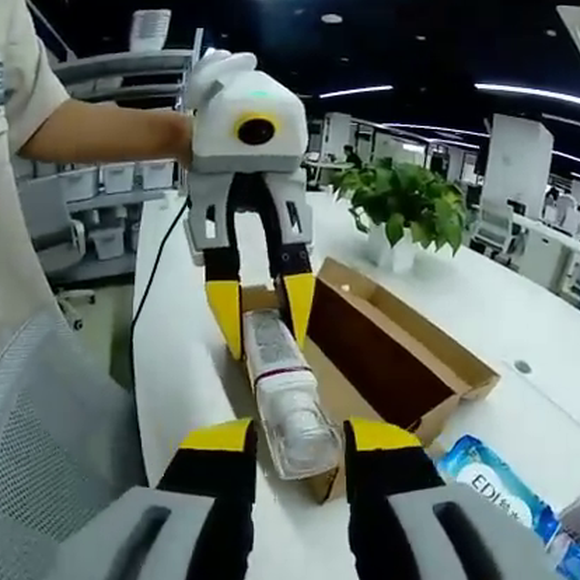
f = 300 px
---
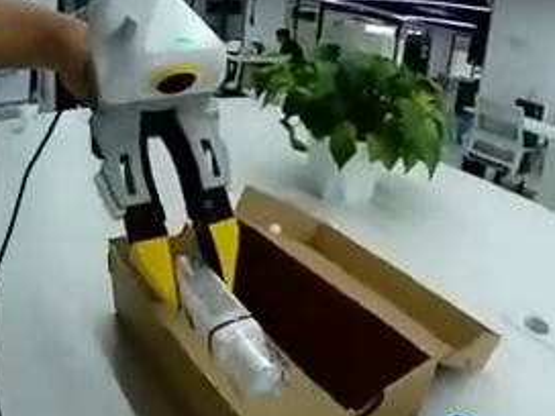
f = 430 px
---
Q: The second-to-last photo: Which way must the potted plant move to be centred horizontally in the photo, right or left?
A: Left.
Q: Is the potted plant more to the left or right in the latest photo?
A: Right.
